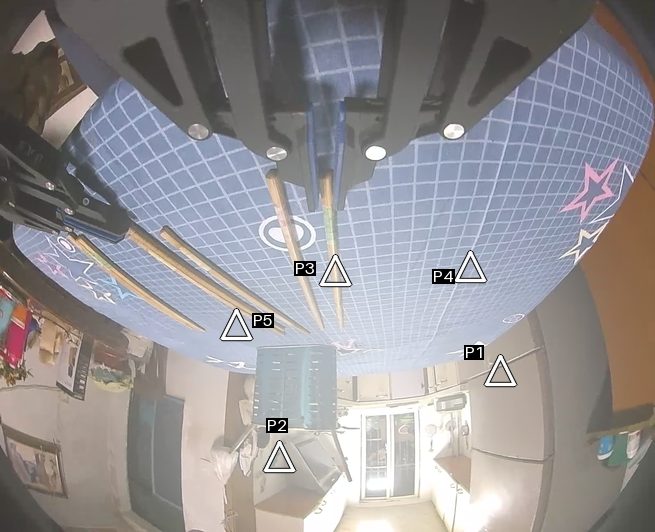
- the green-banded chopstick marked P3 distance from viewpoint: 191 mm
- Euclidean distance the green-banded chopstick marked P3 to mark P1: 855 mm
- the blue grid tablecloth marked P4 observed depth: 193 mm
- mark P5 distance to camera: 314 mm
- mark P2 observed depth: 1640 mm
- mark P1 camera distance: 665 mm
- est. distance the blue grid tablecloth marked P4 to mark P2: 2267 mm
